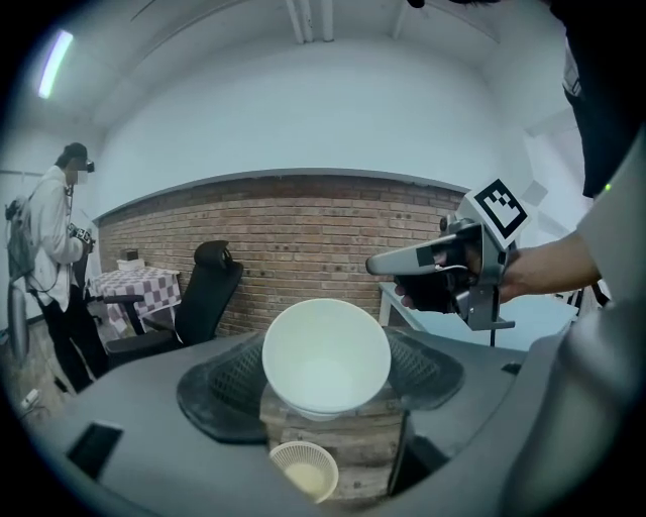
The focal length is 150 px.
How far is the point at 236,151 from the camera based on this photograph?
763mm

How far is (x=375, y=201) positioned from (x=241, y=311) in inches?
48.17

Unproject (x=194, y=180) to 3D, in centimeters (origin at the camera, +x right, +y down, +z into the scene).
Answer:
(-88.5, -51.7, 78.8)

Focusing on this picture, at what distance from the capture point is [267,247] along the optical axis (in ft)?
3.18

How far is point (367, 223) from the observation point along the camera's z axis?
93.5cm

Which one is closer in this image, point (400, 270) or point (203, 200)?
point (400, 270)

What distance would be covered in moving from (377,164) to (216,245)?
1007 mm

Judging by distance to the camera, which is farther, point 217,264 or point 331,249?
point 331,249

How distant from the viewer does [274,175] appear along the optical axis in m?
0.85

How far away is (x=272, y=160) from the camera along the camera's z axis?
2.522ft

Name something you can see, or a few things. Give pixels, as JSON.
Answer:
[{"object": "single paper cup", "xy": [327, 356]}]

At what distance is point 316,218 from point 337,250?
0.24 metres

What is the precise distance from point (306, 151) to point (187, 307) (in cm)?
114.5

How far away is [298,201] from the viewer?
929mm

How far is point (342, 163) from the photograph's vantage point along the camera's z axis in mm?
763

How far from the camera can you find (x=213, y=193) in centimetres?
93.1

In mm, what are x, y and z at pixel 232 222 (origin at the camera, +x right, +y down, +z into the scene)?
(-635, -233, 954)

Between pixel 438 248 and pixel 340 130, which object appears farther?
pixel 340 130
